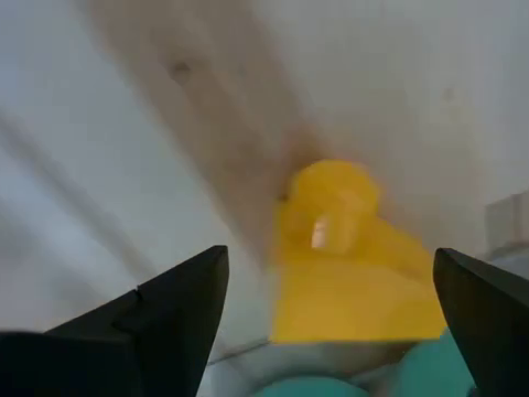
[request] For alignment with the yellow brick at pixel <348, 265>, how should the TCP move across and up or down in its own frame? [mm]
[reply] 5 right / 2 down
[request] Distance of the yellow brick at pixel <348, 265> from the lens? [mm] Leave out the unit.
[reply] 110
